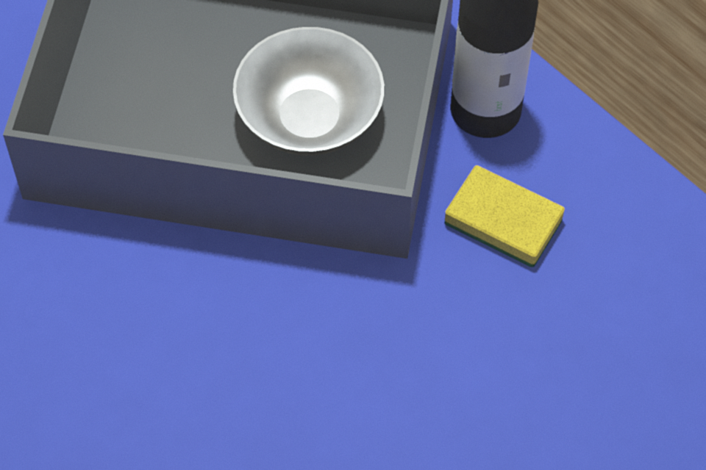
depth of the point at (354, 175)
Approximately 1.82 metres.
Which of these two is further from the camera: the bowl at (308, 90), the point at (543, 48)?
It would be the point at (543, 48).
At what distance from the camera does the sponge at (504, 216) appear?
Somewhere near 1.77 metres.
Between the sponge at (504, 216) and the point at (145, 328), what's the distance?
0.37 metres or so.
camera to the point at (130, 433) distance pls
About 1.67 metres from the camera.
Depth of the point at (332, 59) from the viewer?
1.86 metres or so.
